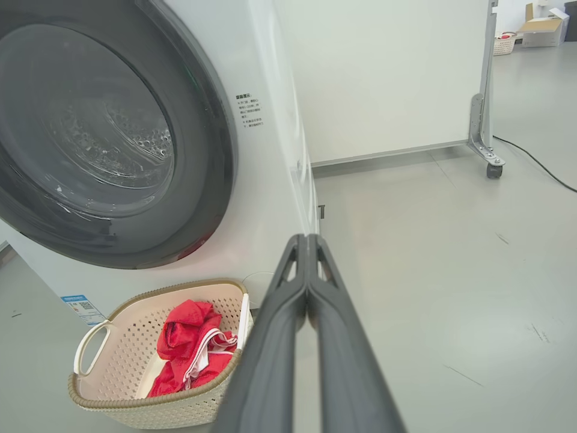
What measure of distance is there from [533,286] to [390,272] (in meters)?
0.290

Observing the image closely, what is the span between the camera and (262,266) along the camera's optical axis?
0.585 metres

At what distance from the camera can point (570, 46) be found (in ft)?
7.945

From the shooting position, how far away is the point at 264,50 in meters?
0.409

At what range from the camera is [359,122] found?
1061 millimetres

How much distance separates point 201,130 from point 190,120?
0.064 feet

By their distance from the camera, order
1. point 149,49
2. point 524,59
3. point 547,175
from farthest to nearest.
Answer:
point 524,59 → point 547,175 → point 149,49

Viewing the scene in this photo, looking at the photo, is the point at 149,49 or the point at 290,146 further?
the point at 290,146

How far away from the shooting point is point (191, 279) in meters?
0.606

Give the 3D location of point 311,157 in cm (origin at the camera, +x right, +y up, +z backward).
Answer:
(8.6, 22.4, -114.7)

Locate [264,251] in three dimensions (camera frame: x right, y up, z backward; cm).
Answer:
(-4.6, -6.8, -56.4)

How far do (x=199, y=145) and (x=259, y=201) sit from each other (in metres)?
0.133

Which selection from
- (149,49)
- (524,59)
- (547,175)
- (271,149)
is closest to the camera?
(149,49)

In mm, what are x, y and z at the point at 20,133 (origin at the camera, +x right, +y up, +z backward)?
(-450, 140, -496)

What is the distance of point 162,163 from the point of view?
1.685 feet

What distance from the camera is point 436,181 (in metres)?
1.018

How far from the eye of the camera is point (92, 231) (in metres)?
0.540

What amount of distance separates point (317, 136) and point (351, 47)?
0.296 meters

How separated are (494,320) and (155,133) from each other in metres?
0.695

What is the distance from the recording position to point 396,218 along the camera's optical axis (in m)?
0.888

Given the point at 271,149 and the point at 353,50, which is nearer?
the point at 271,149

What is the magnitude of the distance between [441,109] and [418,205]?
14.09 inches
